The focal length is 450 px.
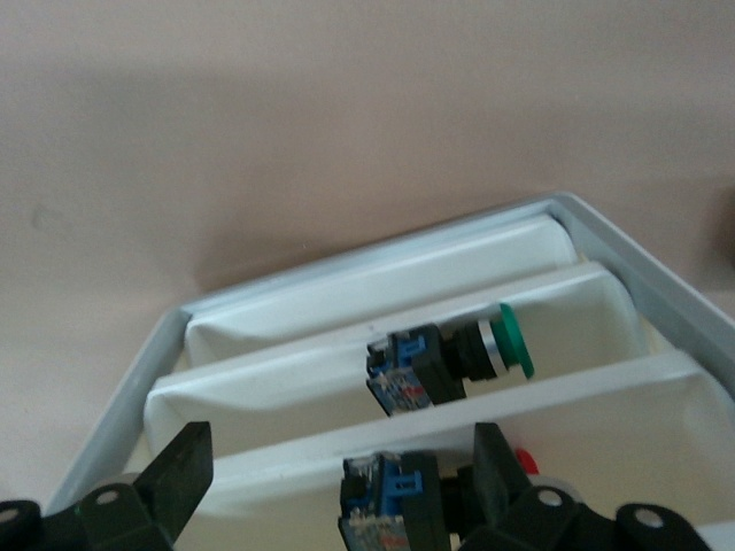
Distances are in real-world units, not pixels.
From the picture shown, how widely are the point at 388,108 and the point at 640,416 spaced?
19.9 cm

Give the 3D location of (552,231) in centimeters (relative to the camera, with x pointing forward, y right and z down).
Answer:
(27.0, 11.1, -3.0)

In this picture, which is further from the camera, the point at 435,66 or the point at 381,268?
the point at 381,268

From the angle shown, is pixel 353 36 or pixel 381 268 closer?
pixel 353 36

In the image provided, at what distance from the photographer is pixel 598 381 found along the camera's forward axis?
16.5cm

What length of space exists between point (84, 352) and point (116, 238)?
117 millimetres

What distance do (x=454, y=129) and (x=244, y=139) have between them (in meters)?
0.127

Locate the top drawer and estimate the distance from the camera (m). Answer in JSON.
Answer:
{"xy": [379, 286], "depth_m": 0.292}

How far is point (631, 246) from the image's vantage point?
21.3 centimetres

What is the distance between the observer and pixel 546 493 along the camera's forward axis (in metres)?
0.107

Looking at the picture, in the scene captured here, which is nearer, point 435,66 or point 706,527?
point 706,527

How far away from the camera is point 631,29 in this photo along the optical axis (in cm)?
23.7

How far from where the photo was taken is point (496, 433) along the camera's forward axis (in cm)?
14.1

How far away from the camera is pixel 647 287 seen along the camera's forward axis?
0.192 m

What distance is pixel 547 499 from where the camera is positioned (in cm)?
10.5

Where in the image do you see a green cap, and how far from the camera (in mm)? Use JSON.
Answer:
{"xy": [507, 342], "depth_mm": 206}

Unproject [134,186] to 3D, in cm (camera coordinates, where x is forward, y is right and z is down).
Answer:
(28.4, -15.2, -6.0)

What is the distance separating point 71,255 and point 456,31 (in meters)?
0.291

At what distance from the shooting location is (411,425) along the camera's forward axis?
0.173 m
